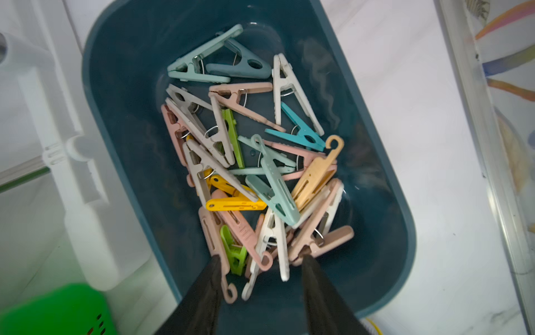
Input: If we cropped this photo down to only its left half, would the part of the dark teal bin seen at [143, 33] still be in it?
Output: yes
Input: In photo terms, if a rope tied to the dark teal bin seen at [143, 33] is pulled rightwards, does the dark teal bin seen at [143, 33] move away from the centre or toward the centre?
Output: toward the centre
